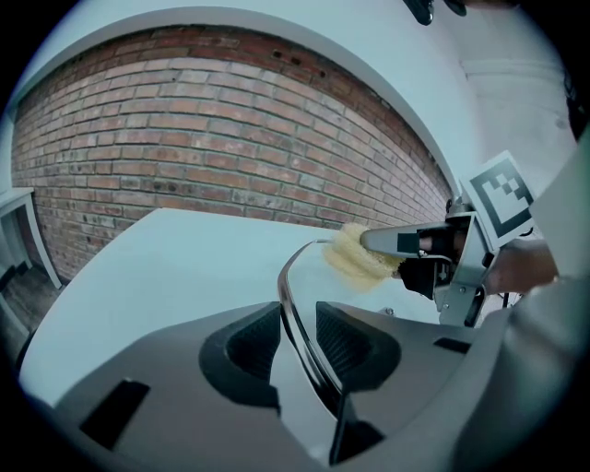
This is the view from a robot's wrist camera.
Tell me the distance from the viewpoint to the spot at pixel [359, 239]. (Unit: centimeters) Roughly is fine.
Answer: 18 centimeters.
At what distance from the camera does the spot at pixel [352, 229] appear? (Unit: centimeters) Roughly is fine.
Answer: 18 centimeters.
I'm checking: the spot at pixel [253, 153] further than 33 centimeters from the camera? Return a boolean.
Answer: True
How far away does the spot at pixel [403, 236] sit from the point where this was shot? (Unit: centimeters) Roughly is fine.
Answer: 12 centimeters.
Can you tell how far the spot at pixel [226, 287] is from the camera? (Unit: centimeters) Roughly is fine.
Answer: 18 centimeters.
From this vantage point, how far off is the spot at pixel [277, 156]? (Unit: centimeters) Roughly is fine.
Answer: 47 centimeters.
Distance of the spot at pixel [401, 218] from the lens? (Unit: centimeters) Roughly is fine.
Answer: 88 centimeters.
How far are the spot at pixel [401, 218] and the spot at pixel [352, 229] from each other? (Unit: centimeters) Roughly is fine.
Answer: 99 centimeters.
